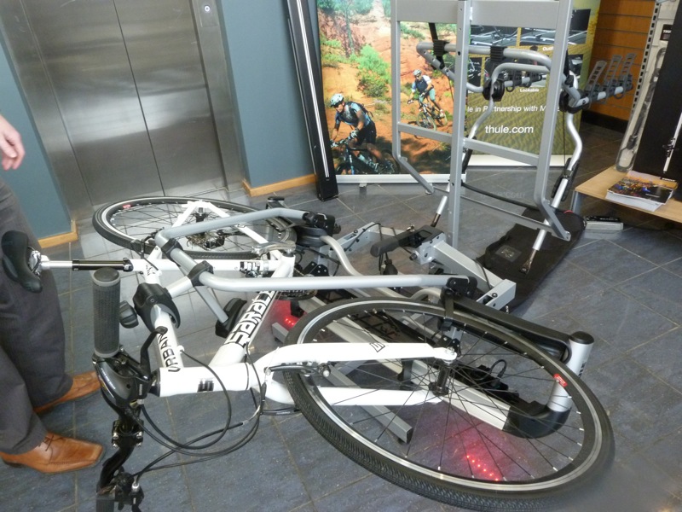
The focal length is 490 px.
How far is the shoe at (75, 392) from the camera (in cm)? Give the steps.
Edge pixels: (34, 409), (100, 383)
Real span across the line of sight ≈ 24.5 cm
Span in pixels = √((100 − 34)² + (409 − 383)²) = 71 px
Depth = focal length × real span / span in pixels = 490 × 24.5 / 71 = 169.1 cm
